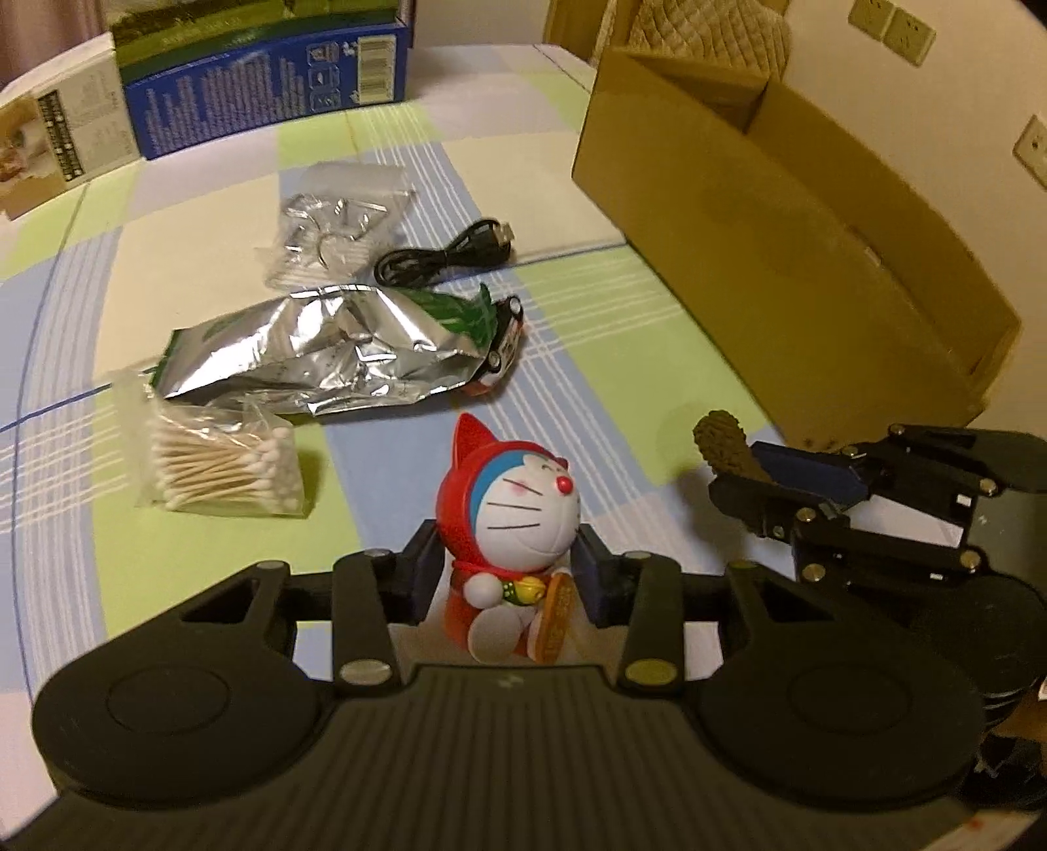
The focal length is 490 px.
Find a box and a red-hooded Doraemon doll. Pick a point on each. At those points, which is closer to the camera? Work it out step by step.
Box: at (837, 294), depth ≈ 20.1 cm
Red-hooded Doraemon doll: at (507, 501), depth ≈ 12.8 cm
Compare the depths: 12.8 < 20.1
Closer to the camera: red-hooded Doraemon doll
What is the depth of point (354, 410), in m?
0.229
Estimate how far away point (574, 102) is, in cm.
47.3
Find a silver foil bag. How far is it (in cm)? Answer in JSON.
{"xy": [347, 347], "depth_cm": 22.5}
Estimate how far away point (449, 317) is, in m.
0.236
